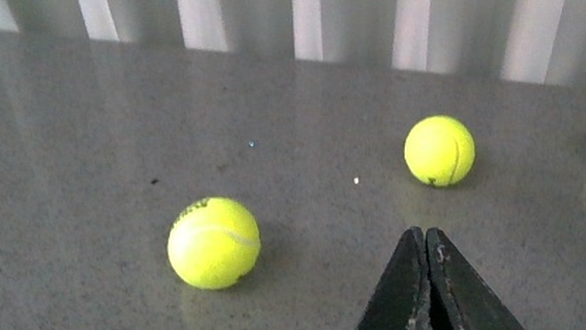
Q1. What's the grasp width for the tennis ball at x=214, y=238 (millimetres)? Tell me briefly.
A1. Width-wise, the tennis ball at x=214, y=238 comes in at 65 millimetres.

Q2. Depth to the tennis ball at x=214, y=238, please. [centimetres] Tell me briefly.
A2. Measured from the camera, the tennis ball at x=214, y=238 is 40.5 centimetres away.

